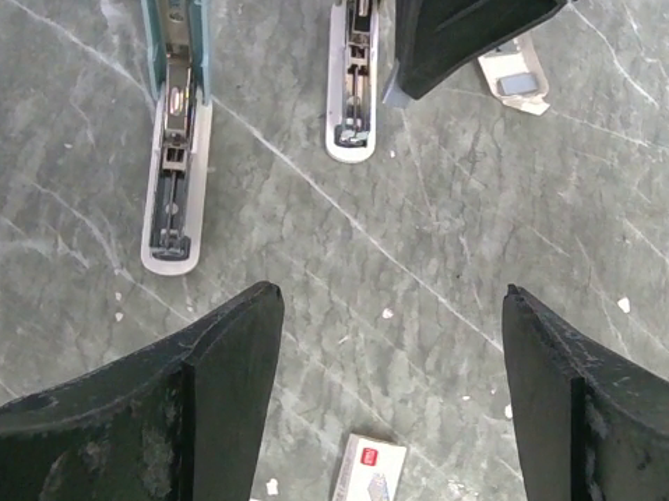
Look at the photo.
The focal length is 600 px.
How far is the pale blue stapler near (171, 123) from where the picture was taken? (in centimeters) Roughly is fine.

32 centimeters.

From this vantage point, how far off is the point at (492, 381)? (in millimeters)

359 millimeters.

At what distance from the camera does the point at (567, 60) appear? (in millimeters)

402 millimeters.

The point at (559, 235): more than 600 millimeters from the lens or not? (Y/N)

N.

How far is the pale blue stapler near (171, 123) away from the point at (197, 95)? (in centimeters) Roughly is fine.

2 centimeters.

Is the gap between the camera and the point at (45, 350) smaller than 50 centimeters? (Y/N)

Y.

